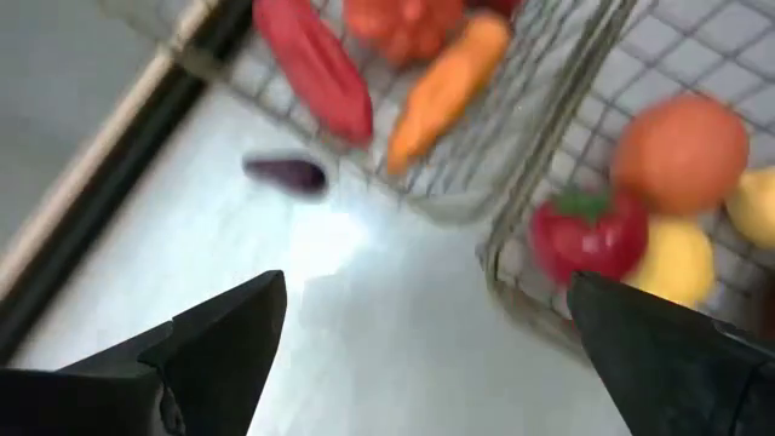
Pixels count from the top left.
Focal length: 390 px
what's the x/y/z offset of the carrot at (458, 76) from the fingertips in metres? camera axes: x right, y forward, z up (0.034, 0.149, 0.115)
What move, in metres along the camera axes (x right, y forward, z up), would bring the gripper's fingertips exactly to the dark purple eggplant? (-0.073, 0.151, 0.050)
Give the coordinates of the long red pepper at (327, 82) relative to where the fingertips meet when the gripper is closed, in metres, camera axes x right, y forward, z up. (-0.052, 0.145, 0.110)
